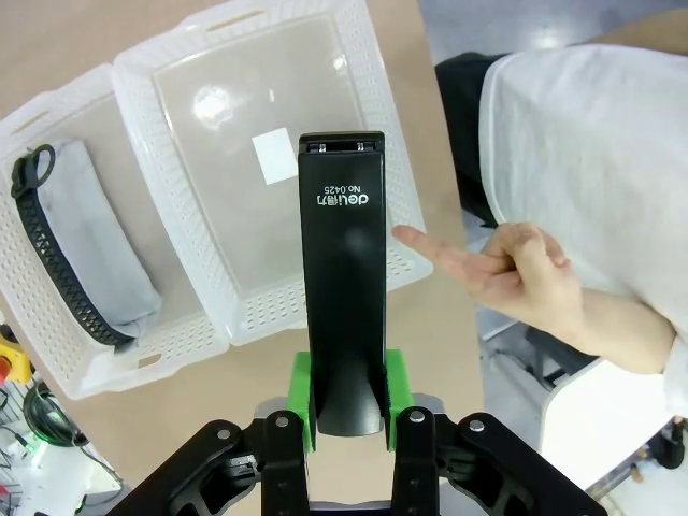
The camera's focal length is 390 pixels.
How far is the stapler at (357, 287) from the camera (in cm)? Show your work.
True span ≈ 2.5 cm
Endpoints: (306, 289), (385, 287)
Apparent span = √((385 − 306)² + (289 − 287)²) = 79 px
Depth = focal length × true span / apparent span = 390 × 2.5 / 79 = 12.3 cm
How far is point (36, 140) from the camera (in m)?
0.303
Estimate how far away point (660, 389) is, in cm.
78.0
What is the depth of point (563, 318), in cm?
26.1
